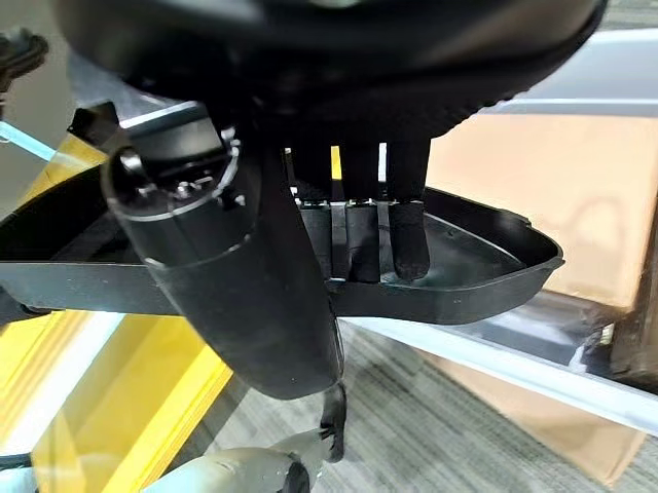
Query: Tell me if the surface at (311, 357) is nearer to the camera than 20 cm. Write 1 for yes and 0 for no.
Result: 1
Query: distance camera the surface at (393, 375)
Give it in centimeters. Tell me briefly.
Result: The surface at (393, 375) sits 74.2 cm from the camera.
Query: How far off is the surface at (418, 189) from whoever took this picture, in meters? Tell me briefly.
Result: In this image, the depth of the surface at (418, 189) is roughly 0.123 m.
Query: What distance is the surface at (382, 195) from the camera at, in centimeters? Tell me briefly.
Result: The surface at (382, 195) is at a depth of 12.6 cm.
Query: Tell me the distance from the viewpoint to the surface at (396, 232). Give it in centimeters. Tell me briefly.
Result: Measured from the camera, the surface at (396, 232) is 12.4 cm away.
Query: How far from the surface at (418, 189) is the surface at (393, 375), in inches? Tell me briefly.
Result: The surface at (393, 375) and the surface at (418, 189) sit about 27.8 in from each other.
